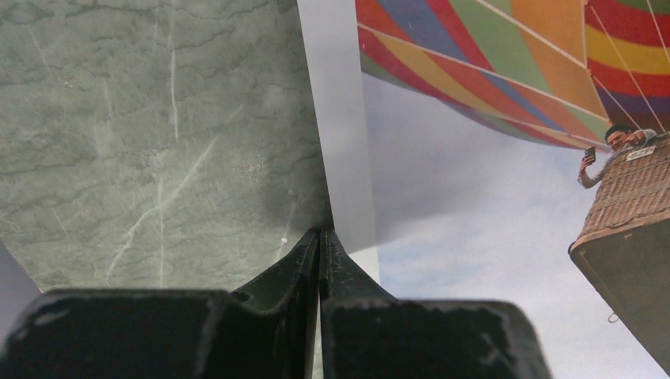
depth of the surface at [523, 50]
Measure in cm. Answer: 11.1 centimetres
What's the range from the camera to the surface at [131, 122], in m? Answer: 0.123 metres
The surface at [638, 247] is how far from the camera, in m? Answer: 0.157 metres
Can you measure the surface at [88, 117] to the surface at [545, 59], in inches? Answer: 6.3 inches
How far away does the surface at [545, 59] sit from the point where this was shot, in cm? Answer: 11.2 centimetres
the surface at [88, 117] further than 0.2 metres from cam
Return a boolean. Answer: false
